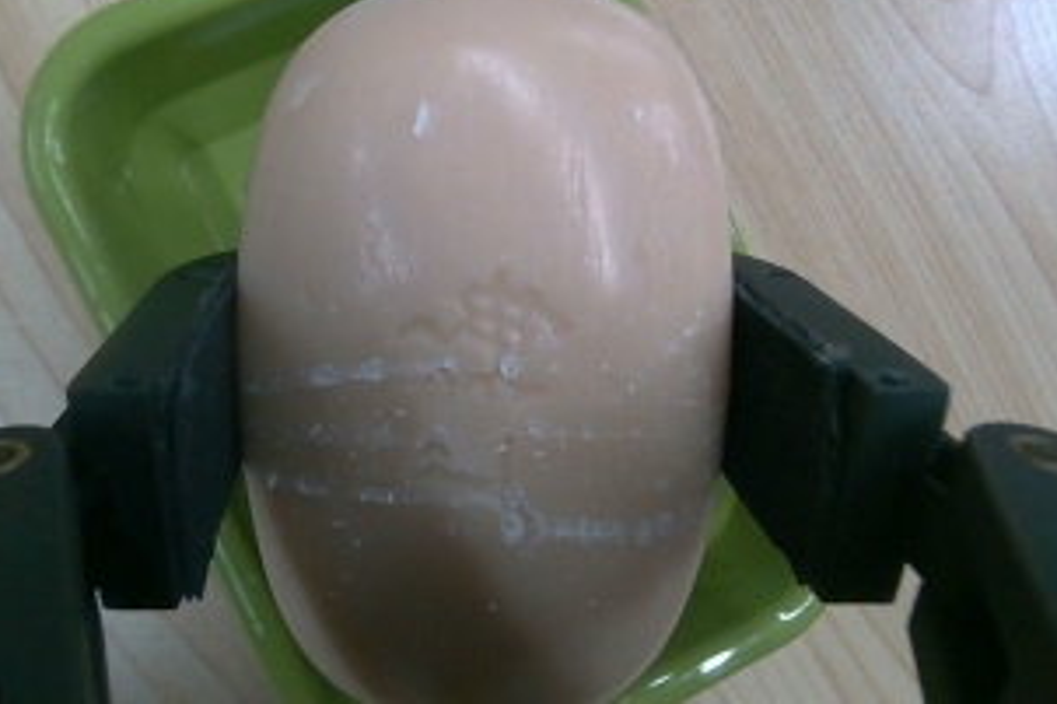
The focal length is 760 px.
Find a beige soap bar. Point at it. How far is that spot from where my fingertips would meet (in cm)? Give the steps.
Where the fingertips would meet: at (488, 341), depth ≈ 11.2 cm
Beige soap bar: at (484, 239), depth ≈ 7.5 cm
Forward = object depth − fingertip depth = 7.5 − 11.2 = -3.7 cm
Right of the fingertips ≈ -0.3 cm
Down from the fingertips ≈ -1.3 cm
Distance = √(forward² + right² + down²) = √((-3.7)² + (-0.3)² + (-1.3)²) = 3.9 cm
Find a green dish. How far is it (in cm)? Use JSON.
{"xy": [155, 82], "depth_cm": 11.5}
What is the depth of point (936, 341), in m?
0.156
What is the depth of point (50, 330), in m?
0.138
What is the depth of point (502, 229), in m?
0.075
